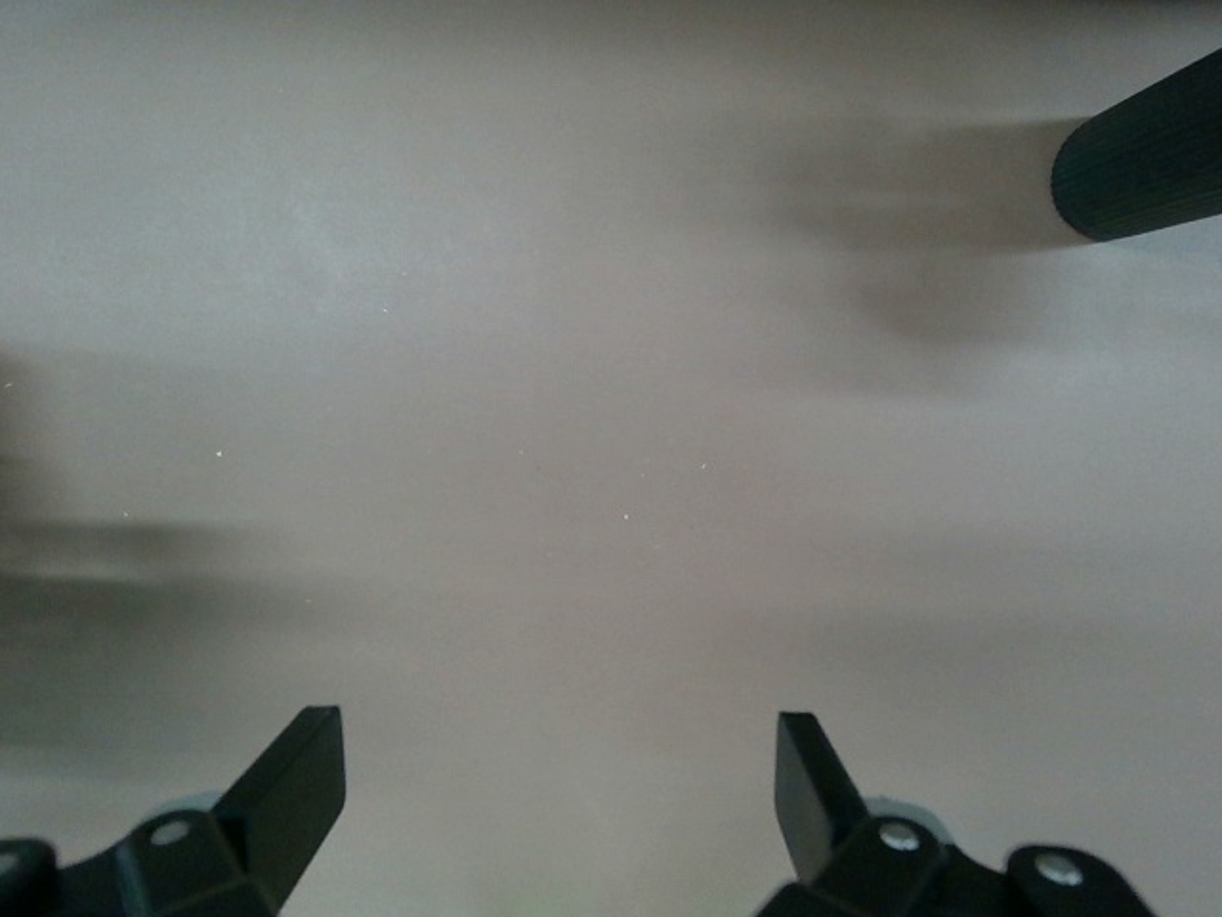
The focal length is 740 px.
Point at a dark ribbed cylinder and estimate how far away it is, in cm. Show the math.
Pixel: (1138, 170)
Opposite edges: (1130, 98), (1162, 228)
Span in the image = √((1162 - 1130)² + (228 - 98)²) = 134 px
Physical span ≈ 8.4 cm
Distance = focal length · physical span / span in the image = 740 · 8.4 / 134 = 46.4 cm
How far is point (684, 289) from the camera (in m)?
0.593
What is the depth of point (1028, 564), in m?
0.617
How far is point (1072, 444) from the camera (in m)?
0.600
